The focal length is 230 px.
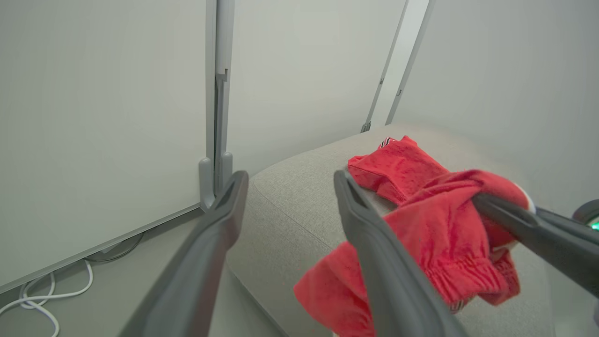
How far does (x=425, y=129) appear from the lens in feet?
3.285

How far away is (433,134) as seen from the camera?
926 mm

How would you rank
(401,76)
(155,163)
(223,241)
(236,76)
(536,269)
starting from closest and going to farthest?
(223,241)
(536,269)
(155,163)
(236,76)
(401,76)

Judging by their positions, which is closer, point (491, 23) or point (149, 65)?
point (149, 65)

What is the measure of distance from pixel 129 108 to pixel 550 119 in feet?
4.845

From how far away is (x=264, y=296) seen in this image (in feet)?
1.450

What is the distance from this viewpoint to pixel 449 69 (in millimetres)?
1135

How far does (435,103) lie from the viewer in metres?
1.227

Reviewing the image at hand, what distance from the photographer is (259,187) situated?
45.7 cm

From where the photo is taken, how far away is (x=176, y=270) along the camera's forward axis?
6.1 centimetres

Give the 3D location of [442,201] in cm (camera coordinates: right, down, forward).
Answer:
(7.4, 2.1, 11.7)

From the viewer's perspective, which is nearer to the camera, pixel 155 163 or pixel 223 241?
pixel 223 241

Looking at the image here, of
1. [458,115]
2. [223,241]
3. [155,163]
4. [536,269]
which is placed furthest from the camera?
[458,115]

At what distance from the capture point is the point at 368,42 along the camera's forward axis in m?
1.091

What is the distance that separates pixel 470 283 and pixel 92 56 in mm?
605

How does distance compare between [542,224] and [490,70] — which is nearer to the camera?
[542,224]

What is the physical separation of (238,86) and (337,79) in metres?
0.529

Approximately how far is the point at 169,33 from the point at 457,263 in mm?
615

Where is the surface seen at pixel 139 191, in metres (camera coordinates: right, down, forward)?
(-0.412, 0.078, 0.582)

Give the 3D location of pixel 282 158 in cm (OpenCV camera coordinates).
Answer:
(-6.9, -1.2, 99.5)

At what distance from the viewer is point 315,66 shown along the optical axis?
34.89 inches

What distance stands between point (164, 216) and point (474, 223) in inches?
29.78

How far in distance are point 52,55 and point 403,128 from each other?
41.77 inches
